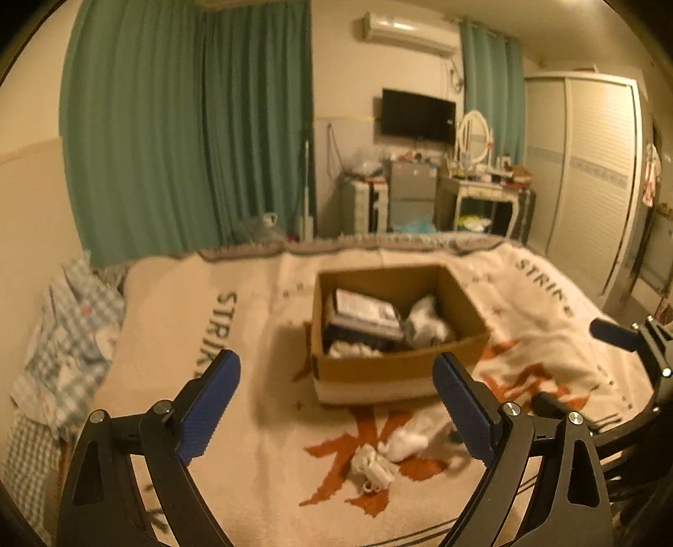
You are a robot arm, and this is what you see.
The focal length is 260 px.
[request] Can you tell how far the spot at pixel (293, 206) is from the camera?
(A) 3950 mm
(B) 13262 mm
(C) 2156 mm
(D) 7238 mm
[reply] (C) 2156 mm
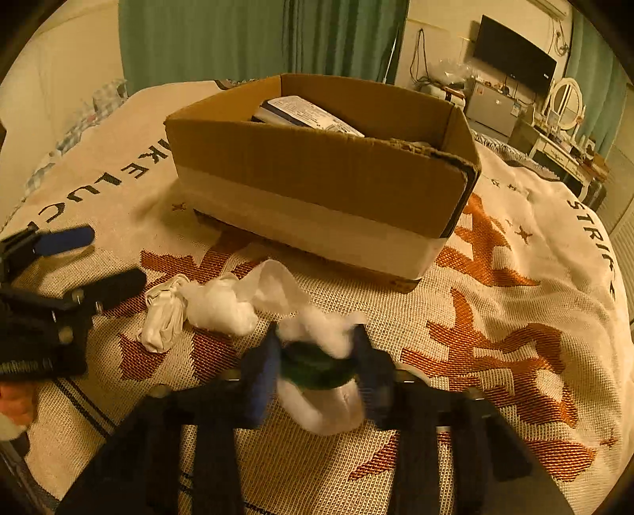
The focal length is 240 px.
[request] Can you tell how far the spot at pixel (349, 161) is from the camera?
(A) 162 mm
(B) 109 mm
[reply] (B) 109 mm
